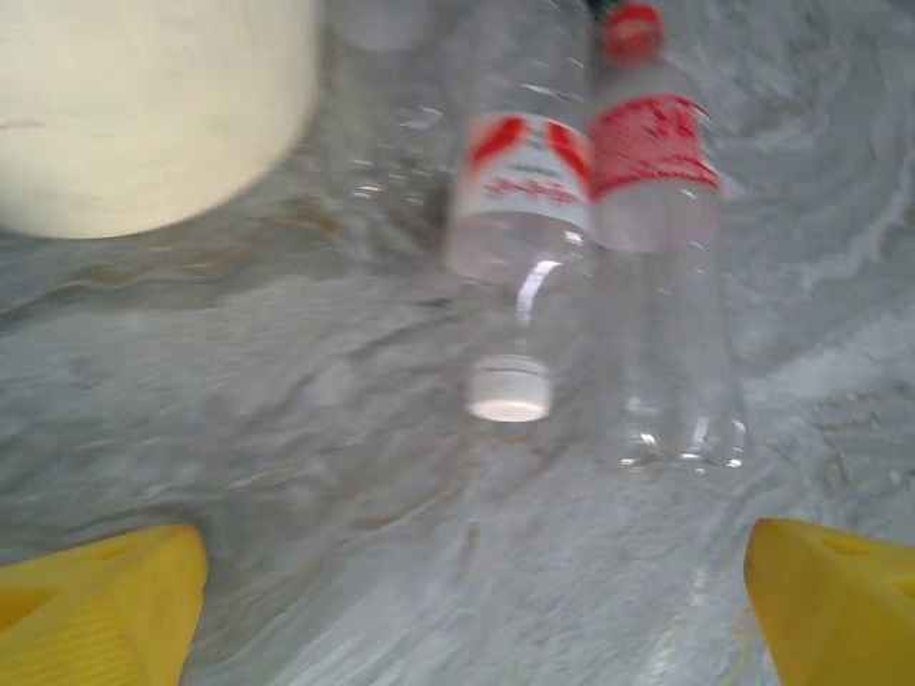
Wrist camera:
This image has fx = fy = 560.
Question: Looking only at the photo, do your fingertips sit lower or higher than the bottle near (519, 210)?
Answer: In the photo, the fingertips appear lower than the bottle near (519, 210).

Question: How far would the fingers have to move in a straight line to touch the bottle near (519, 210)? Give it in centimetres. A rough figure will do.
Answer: Distance from the claw tips to the bottle near (519, 210) is estimated at 15 centimeters.

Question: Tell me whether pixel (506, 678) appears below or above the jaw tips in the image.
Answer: Pixel (506, 678) appears below the jaw tips in the image.

